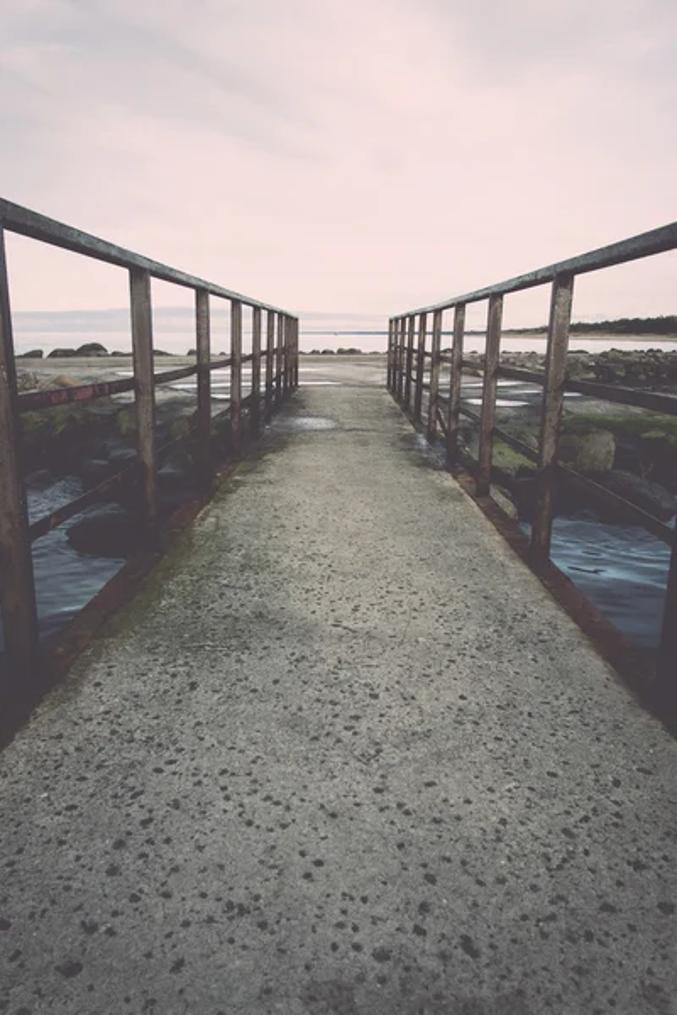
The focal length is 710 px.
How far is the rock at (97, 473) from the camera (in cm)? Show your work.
Opposite edges: (80, 481), (111, 465)
Physical size ≈ 31.9 cm
Size in the image = √((111 − 80)² + (481 − 465)²) = 35 px
Distance = focal length × physical size ÷ size in the image = 710 × 31.9 ÷ 35 = 647.1 cm
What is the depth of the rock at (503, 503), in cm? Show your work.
Opposite edges: (489, 486), (518, 516)
Physical size ≈ 25.3 cm
Size in the image = √((518 − 489)² + (516 − 486)²) = 42 px
Distance = focal length × physical size ÷ size in the image = 710 × 25.3 ÷ 42 = 427.7 cm
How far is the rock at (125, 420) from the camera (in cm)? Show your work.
Opposite edges: (124, 406), (126, 436)
Physical size ≈ 32.2 cm
Size in the image = √((126 − 124)² + (436 − 406)²) = 30 px
Distance = focal length × physical size ÷ size in the image = 710 × 32.2 ÷ 30 = 762.1 cm
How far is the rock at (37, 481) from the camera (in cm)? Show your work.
Opposite edges: (24, 480), (53, 480)
Physical size ≈ 28.4 cm
Size in the image = 53 − 24 = 29 px
Distance = focal length × physical size ÷ size in the image = 710 × 28.4 ÷ 29 = 695.3 cm
